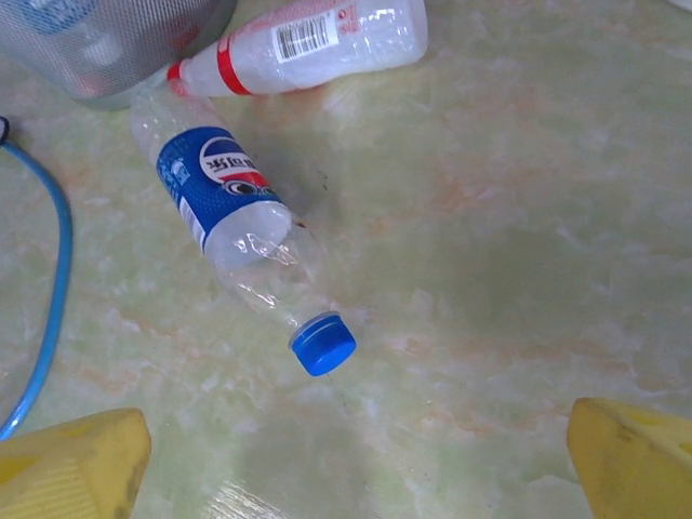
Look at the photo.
(1) Estimate how far from the lens the spot at <257, 97> is.
Solution: 33.5 cm
(2) Estimate how far from the lens the spot at <656, 76> is.
Solution: 24.3 cm
(3) Estimate how far from the lens the red-labelled bottle at pixel <302, 49> is.
Solution: 27.5 cm
(4) Estimate how far from the lens the spot at <550, 451> is.
Solution: 20.4 cm
